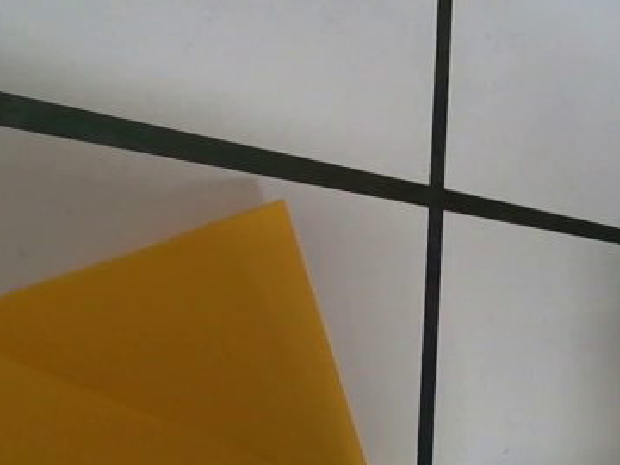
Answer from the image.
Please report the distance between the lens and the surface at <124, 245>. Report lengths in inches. around 3.5 inches
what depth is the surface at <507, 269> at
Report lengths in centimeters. around 13.6 centimeters
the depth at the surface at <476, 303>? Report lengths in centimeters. around 13.0 centimeters
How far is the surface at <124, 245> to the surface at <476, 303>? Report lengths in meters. around 0.070 meters
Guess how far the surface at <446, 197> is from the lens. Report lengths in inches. around 5.0 inches
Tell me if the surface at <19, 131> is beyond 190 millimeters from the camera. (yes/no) no
